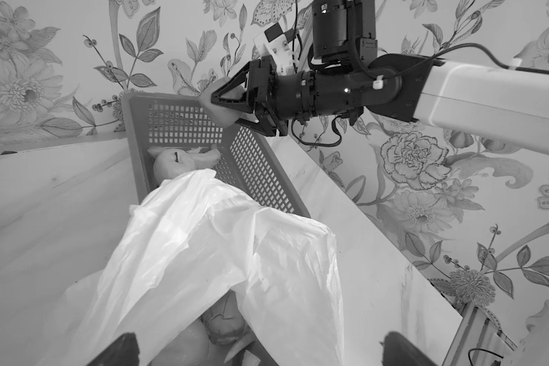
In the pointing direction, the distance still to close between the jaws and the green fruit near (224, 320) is 0.172 m.
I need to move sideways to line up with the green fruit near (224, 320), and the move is 0.045 m left.
